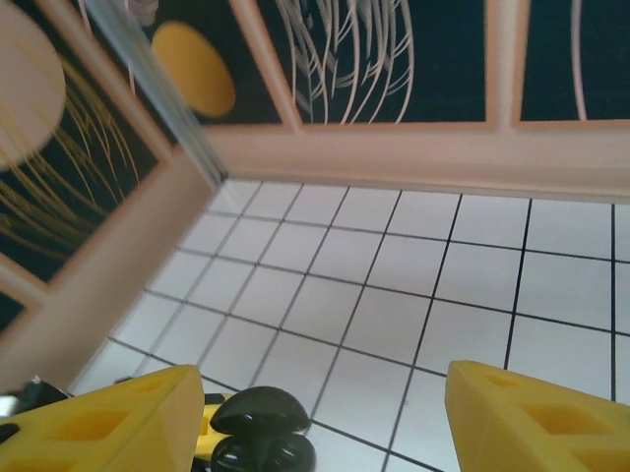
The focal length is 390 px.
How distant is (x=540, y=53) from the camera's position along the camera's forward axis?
0.454 m

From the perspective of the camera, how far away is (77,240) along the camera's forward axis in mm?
670

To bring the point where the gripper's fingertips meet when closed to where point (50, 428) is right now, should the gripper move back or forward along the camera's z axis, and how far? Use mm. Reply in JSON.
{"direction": "back", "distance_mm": 29}

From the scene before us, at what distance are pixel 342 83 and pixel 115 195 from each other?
45.9 cm

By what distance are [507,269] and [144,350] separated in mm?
564

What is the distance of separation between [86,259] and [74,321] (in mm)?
109

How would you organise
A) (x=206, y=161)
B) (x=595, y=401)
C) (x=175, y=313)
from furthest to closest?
1. (x=206, y=161)
2. (x=175, y=313)
3. (x=595, y=401)

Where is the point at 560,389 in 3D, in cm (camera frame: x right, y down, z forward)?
(4.6, 2.8, 7.3)

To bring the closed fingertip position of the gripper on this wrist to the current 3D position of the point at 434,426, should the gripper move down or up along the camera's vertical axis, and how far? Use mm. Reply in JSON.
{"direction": "down", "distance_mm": 171}

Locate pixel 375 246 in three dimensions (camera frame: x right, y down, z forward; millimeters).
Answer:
(96, 10, 614)

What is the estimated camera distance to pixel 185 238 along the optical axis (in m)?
0.782

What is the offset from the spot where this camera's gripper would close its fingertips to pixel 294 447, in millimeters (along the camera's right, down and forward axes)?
(-11, 62, 86)

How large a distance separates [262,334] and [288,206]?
0.870ft

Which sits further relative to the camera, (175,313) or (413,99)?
(175,313)

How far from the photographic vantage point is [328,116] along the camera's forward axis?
0.664 metres

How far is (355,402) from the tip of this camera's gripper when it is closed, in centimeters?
41.3

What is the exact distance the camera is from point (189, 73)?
718 mm

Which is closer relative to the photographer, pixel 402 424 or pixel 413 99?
pixel 402 424

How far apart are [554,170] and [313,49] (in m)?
0.396

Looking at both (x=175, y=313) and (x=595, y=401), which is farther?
(x=175, y=313)

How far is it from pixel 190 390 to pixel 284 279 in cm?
54.5

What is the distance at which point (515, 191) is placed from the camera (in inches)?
23.52

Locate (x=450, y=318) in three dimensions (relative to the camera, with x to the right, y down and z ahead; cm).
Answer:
(17.5, 10.1, 50.0)

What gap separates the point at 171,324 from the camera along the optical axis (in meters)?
0.646

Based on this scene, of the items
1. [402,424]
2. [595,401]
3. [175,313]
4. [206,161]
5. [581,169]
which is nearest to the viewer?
[595,401]

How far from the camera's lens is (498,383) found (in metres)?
0.077

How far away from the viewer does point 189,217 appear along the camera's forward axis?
33.81 inches
